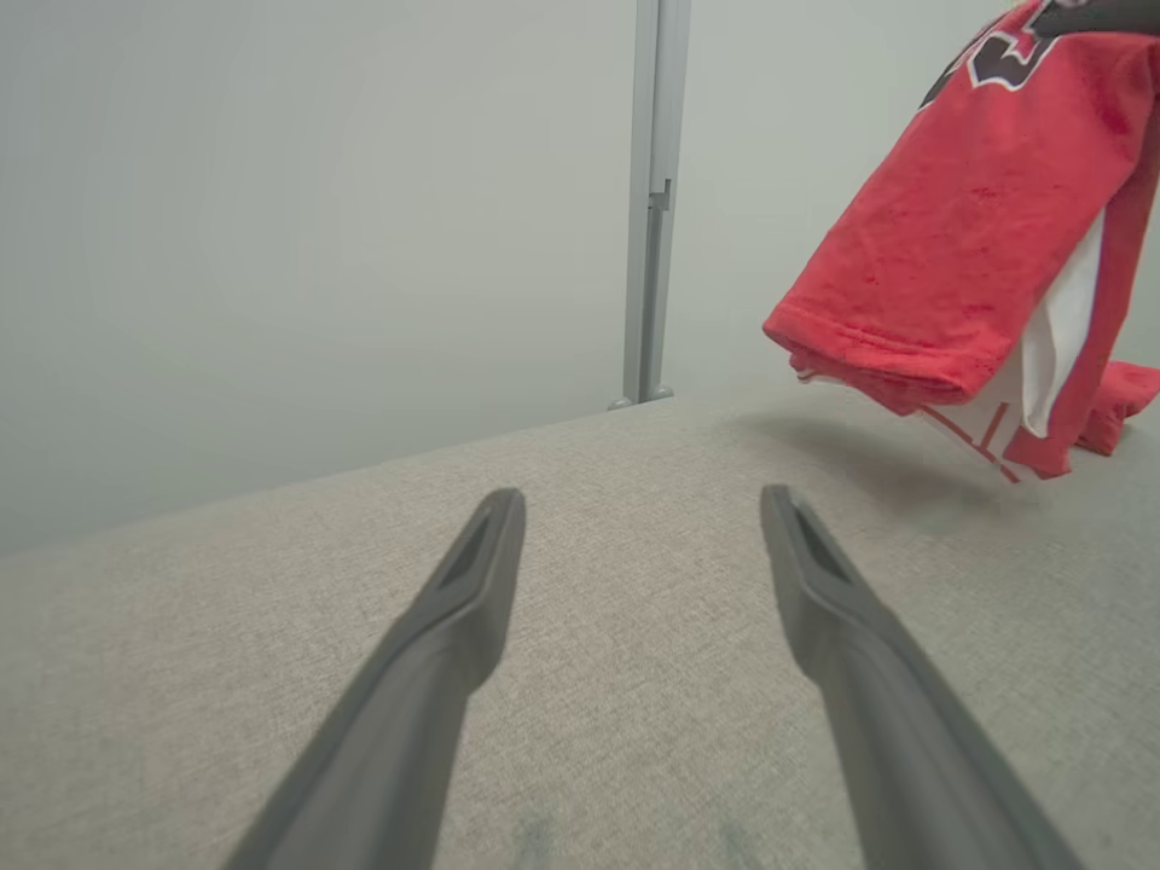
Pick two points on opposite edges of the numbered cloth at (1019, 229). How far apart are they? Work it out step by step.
Real size ≈ 12.9 cm
Endpoints: (874, 172), (1134, 274)
Size in pixels = √((1134 - 874)² + (274 - 172)²) = 279 px
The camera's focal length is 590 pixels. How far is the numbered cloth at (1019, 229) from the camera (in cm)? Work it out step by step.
Depth = focal length · real size / size in pixels = 590 · 12.9 / 279 = 27.3 cm
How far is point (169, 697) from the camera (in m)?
0.170
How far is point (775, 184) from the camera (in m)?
0.803
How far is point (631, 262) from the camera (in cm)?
70.8
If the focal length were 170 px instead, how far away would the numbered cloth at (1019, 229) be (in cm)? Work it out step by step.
Depth = focal length · real size / size in pixels = 170 · 12.9 / 279 = 7.9 cm
